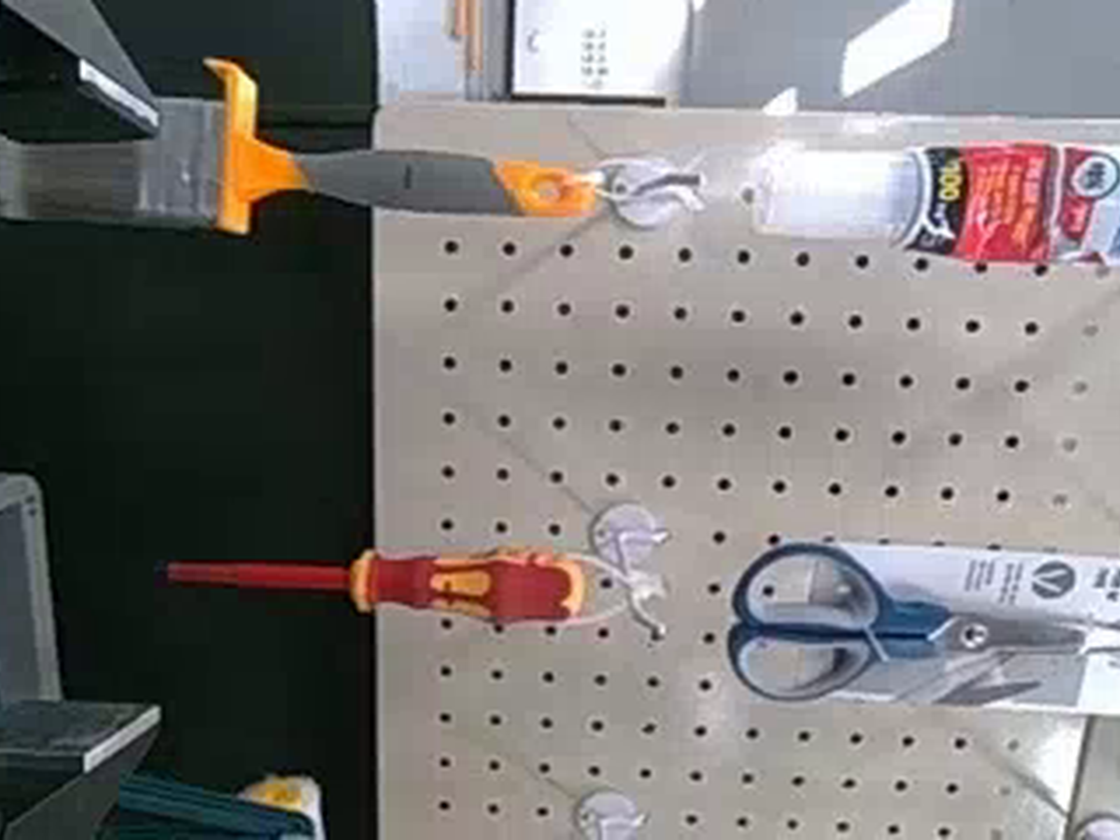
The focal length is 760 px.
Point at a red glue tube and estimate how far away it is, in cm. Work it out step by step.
Location: (1013, 201)
Edges: (1011, 259), (1013, 144)
Span in the image = sqrt((1013 - 1011)**2 + (259 - 144)**2) = 115 px
Real span ~ 4.2 cm
Depth = focal length * real span / span in the image = 760 * 4.2 / 115 = 27.8 cm
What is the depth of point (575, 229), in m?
0.37
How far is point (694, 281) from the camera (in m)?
0.38
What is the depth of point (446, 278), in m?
0.38
